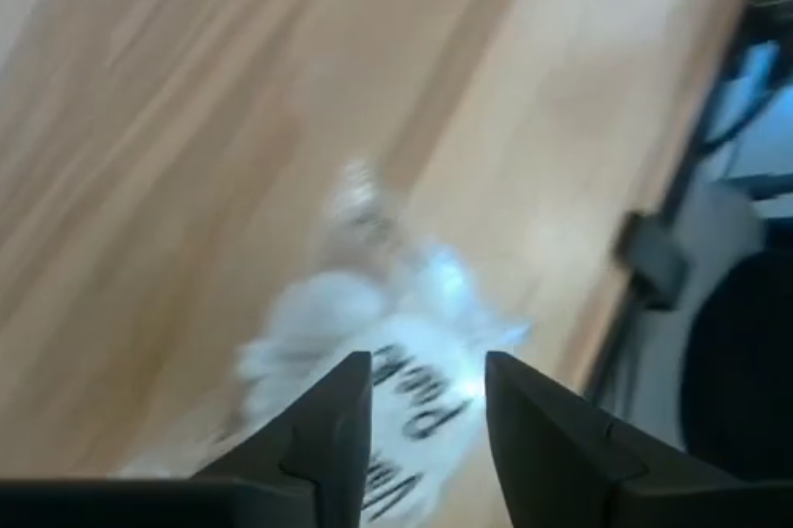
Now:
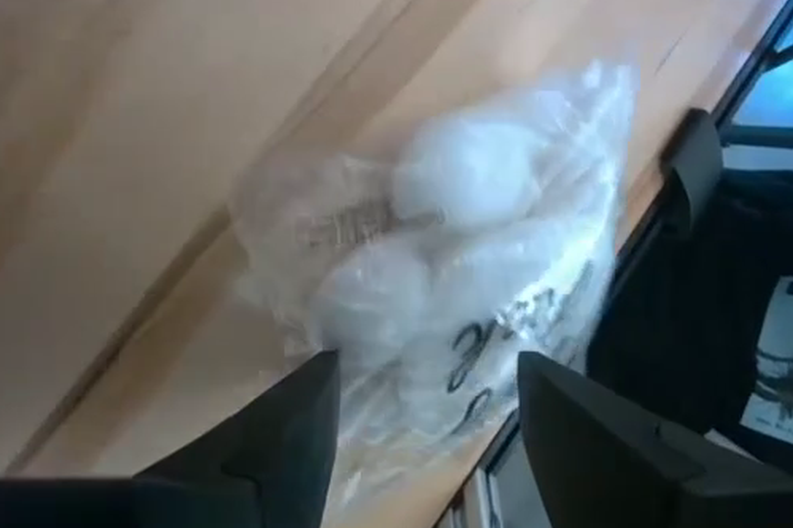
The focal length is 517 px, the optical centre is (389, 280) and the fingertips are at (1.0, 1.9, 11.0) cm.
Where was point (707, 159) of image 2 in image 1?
[663, 246]
